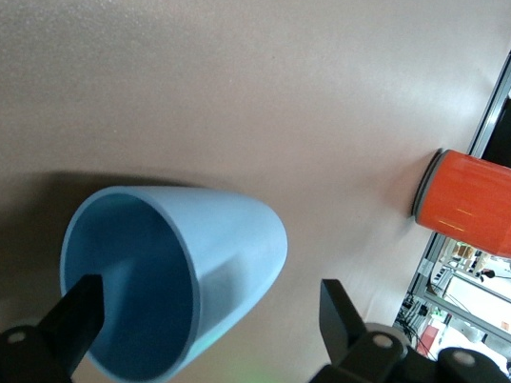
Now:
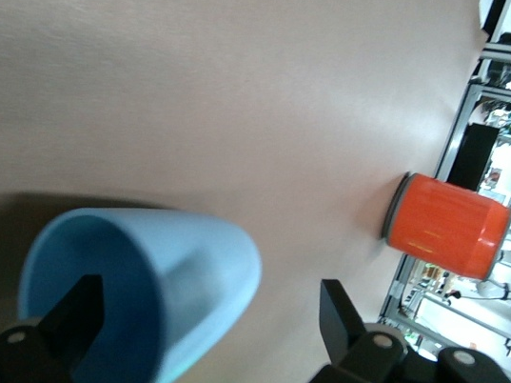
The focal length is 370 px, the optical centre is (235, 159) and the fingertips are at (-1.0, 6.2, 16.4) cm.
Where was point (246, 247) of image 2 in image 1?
[272, 224]
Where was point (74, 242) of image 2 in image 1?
[109, 218]
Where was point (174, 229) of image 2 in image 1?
[203, 207]
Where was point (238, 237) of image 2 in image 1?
[265, 215]
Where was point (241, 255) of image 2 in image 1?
[267, 233]
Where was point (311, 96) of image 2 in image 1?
[340, 71]
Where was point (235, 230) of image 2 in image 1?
[262, 207]
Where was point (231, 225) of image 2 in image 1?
[258, 203]
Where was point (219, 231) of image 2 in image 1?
[246, 209]
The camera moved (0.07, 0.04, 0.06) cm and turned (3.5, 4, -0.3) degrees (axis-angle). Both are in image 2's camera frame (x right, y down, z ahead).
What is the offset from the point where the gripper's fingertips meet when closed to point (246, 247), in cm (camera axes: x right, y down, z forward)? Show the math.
Same point in image 1: (272, 224)
Lens distortion: small
With the camera's turn undone = (272, 224) rotated by (-3.5, -4, 0.3) degrees = (246, 247)
Parallax in x = 246 − 246 = 0 px, too small to triangulate
Depth by eye ≈ 19.4 cm
Right of the camera = (x − centre x) × depth / focal length = (246 − 235) × 19.4 / 370 = 0.6 cm
Down from the camera = (y − centre y) × depth / focal length = (247 − 159) × 19.4 / 370 = 4.6 cm
From the fingertips = (right, down, depth) − fingertips = (0.6, 4.6, 19.4) − (-1.0, 6.2, 16.4) = (1.6, -1.6, 3.0) cm
Between the fingers? no
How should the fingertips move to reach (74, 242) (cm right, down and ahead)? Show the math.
Same point in image 1: (109, 218)
Lens distortion: small
With the camera's turn undone = (109, 218) rotated by (-3.5, -4, 0.3) degrees = (77, 243)
Parallax in x = 77 − 74 = 3 px, too small to triangulate
Depth by eye ≈ 16.1 cm
Right of the camera = (x − centre x) × depth / focal length = (74 − 235) × 16.1 / 370 = -7.0 cm
Down from the camera = (y − centre y) × depth / focal length = (242 − 159) × 16.1 / 370 = 3.6 cm
From the fingertips = (right, down, depth) − fingertips = (-7.0, 3.6, 16.1) − (-1.0, 6.2, 16.4) = (-6.0, -2.6, -0.3) cm
Between the fingers? no
